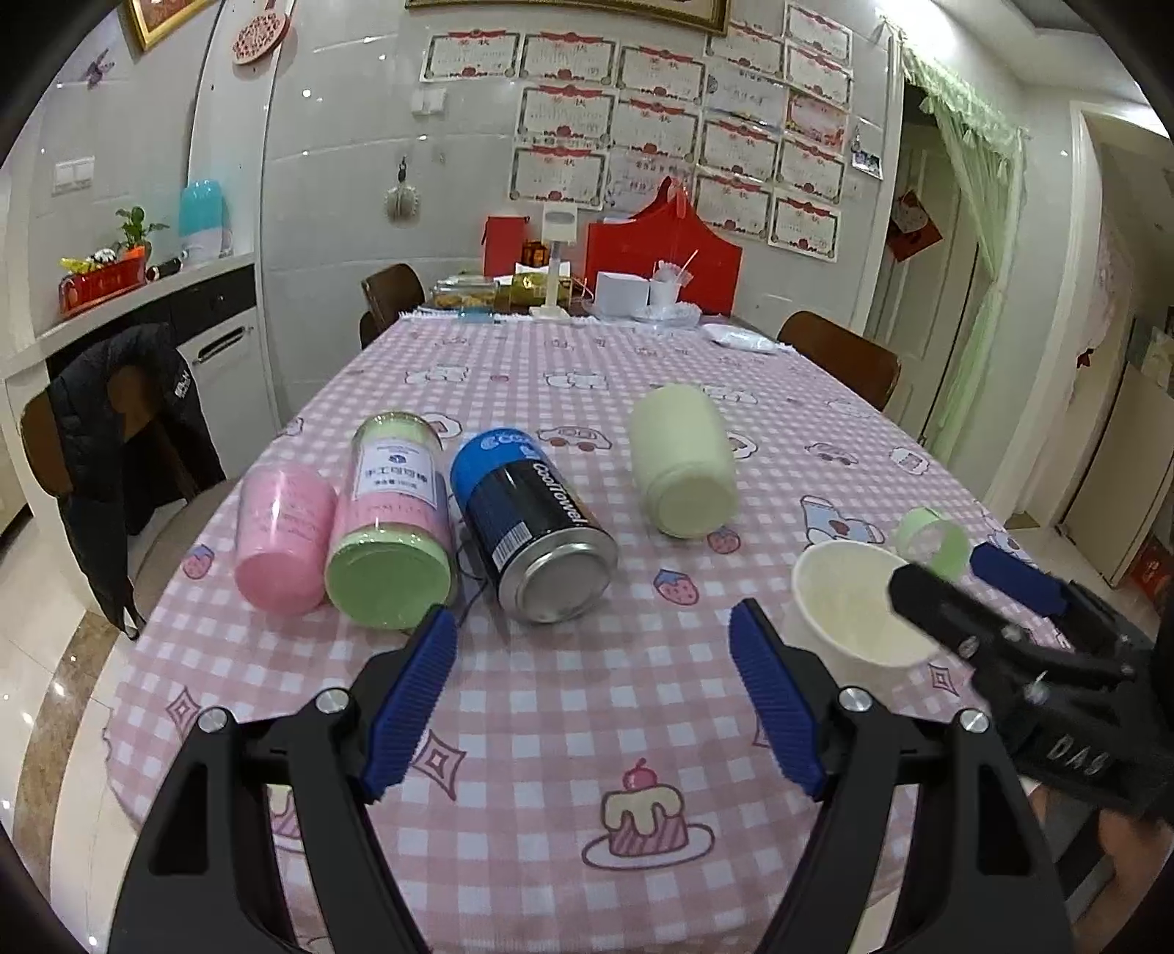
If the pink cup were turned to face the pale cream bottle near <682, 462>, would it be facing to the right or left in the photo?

Right

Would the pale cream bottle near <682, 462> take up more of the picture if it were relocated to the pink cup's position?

Yes

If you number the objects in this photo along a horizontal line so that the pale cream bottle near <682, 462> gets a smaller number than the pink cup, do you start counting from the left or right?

Right

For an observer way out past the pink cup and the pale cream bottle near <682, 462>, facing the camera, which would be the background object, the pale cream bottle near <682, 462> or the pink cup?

The pink cup

